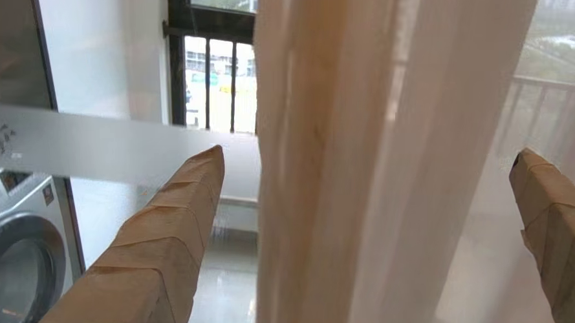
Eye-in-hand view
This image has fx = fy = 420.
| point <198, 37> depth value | 193 cm. |
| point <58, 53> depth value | 141 cm. |
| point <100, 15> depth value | 162 cm. |
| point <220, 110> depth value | 203 cm. |
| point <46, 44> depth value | 136 cm. |
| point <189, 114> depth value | 205 cm. |
